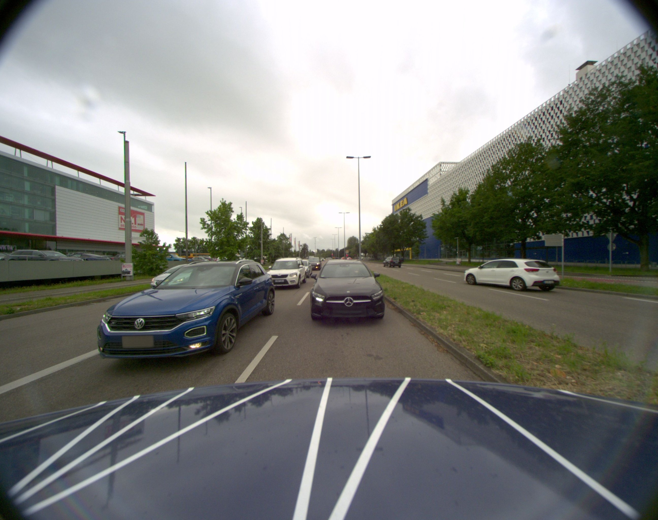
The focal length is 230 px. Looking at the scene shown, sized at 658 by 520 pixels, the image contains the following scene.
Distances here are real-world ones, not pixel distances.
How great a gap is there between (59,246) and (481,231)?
328 ft

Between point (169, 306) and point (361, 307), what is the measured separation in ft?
11.4

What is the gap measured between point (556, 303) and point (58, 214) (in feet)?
323

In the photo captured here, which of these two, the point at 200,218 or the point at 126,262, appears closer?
the point at 126,262

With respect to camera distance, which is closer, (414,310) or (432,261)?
(414,310)

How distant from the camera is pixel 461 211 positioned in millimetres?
40153

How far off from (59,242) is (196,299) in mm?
92070

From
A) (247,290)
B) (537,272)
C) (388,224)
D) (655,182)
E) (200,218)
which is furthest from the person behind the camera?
(388,224)

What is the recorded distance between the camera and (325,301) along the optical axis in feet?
16.7

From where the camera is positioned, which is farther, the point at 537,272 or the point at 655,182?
the point at 655,182

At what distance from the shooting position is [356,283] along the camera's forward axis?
6.03m

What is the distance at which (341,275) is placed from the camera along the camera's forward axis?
823cm

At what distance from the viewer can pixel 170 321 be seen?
3.19 m

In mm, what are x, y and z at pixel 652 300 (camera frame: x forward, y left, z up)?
(8336, -11618, -1376)

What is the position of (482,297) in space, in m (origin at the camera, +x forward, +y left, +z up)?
(8.93, -5.90, -1.37)

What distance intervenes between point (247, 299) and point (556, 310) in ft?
28.5

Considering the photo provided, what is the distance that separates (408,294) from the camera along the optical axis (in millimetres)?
8997

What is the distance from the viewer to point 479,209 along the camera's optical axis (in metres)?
31.2

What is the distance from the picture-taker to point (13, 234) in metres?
49.2

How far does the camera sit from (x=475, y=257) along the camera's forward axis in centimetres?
5960

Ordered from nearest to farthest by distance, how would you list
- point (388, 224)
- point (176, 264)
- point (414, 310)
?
1. point (414, 310)
2. point (176, 264)
3. point (388, 224)

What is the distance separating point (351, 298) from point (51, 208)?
9359 cm

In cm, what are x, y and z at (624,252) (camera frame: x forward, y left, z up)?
(3056, -3894, 138)
